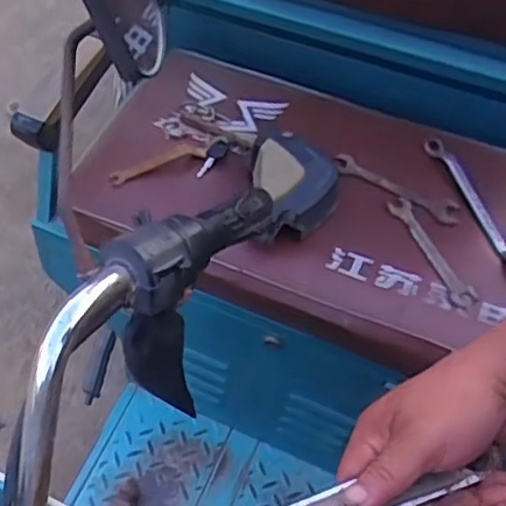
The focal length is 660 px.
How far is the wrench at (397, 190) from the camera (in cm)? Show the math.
Edge pixels: (337, 162), (457, 218)
True size across the view ≈ 16.1 cm
Apparent size = √((457 − 337)² + (218 − 162)²) = 132 px
Depth = focal length × true size ÷ apparent size = 660 × 16.1 ÷ 132 = 80.5 cm
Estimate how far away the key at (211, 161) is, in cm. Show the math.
Edge pixels: (229, 144), (196, 177)
True size across the view ≈ 5.8 cm
Apparent size = √((229 − 196)² + (177 − 144)²) = 47 px
Depth = focal length × true size ÷ apparent size = 660 × 5.8 ÷ 47 = 81.4 cm
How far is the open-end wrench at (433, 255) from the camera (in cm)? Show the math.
Edge pixels: (393, 200), (470, 307)
True size across the view ≈ 15.2 cm
Apparent size = √((470 − 393)² + (307 − 200)²) = 132 px
Depth = focal length × true size ÷ apparent size = 660 × 15.2 ÷ 132 = 76.0 cm
